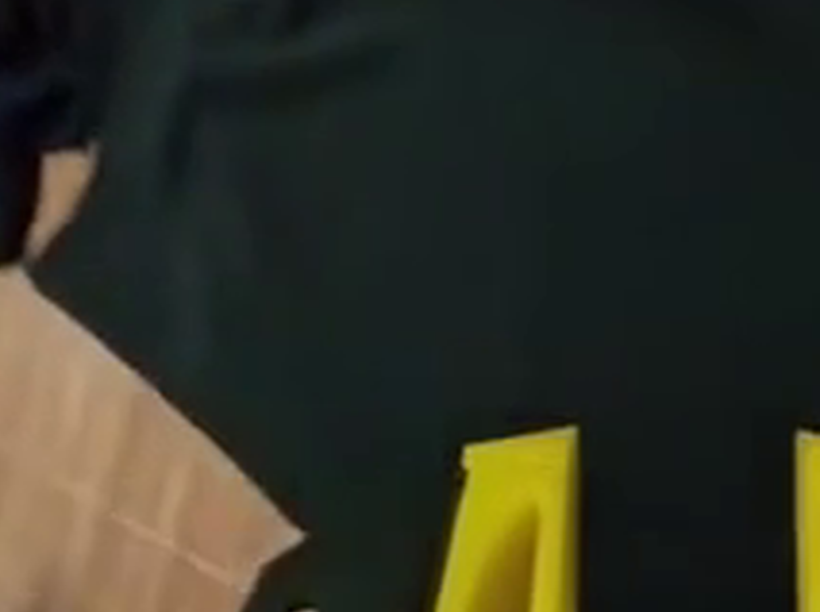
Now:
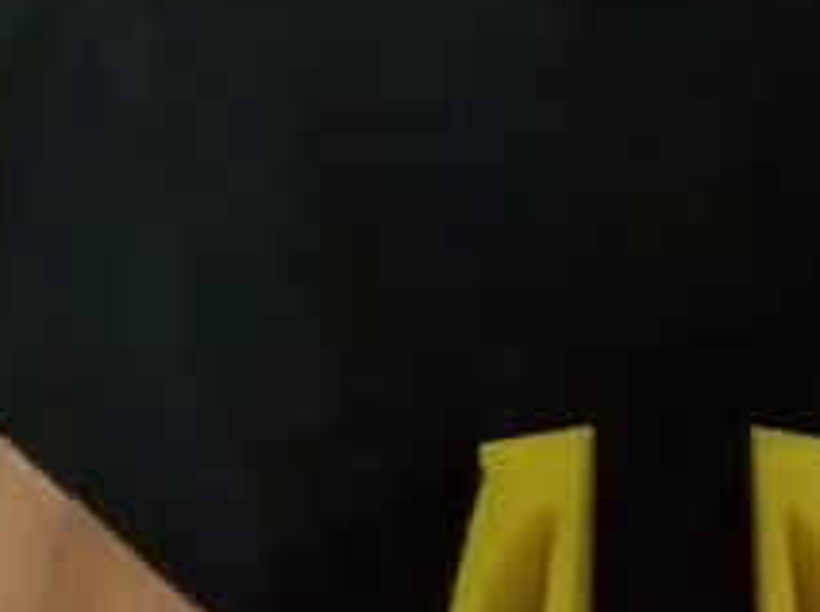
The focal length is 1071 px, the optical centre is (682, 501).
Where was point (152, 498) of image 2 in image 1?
[158, 348]
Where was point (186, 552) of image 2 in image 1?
[166, 372]
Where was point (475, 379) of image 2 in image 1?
[281, 246]
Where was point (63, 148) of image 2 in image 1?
[149, 177]
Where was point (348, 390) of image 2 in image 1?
[237, 267]
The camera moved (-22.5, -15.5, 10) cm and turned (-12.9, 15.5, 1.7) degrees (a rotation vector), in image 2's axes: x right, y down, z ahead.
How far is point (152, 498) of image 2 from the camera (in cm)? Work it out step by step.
Match in image 1: (158, 348)
Lens distortion: too large to triangulate
Depth by eye ~ 25.7 cm
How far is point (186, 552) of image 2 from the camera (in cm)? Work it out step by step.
Match in image 1: (166, 372)
Lens distortion: too large to triangulate
Depth by eye ~ 25.4 cm
